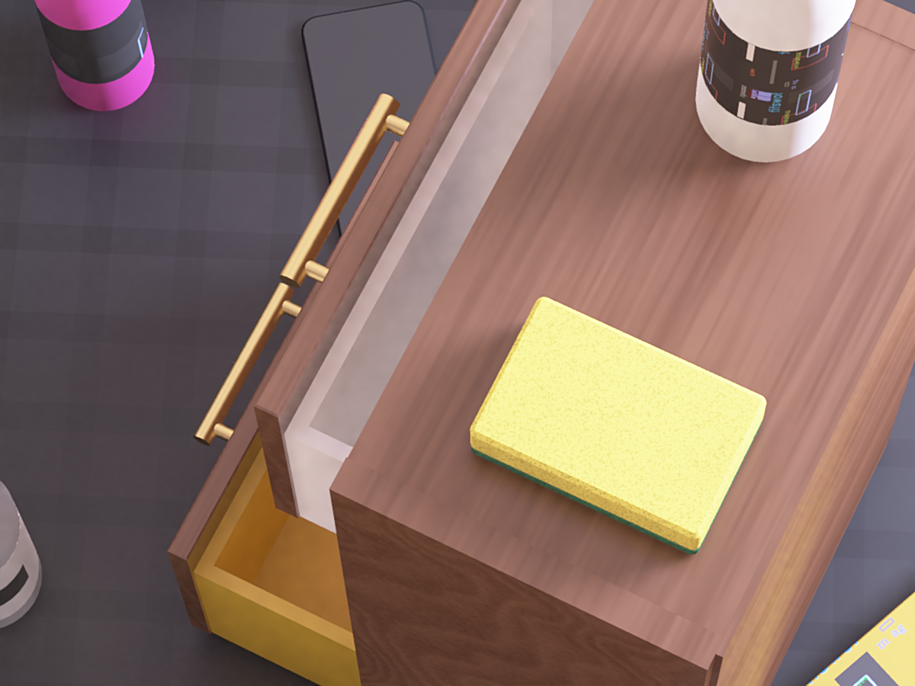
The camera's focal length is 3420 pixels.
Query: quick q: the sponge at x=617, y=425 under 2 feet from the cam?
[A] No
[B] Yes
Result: [A] No
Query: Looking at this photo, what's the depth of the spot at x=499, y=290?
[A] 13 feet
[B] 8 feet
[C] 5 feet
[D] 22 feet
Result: [C] 5 feet
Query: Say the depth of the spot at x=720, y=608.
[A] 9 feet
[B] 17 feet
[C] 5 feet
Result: [C] 5 feet
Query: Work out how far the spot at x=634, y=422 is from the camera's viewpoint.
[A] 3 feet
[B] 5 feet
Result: [B] 5 feet
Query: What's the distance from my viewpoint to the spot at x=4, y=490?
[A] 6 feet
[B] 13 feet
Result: [A] 6 feet
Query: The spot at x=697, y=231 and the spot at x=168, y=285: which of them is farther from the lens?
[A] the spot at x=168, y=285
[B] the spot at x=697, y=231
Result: [A] the spot at x=168, y=285
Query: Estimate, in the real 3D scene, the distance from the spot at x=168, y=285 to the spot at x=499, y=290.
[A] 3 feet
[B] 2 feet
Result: [B] 2 feet
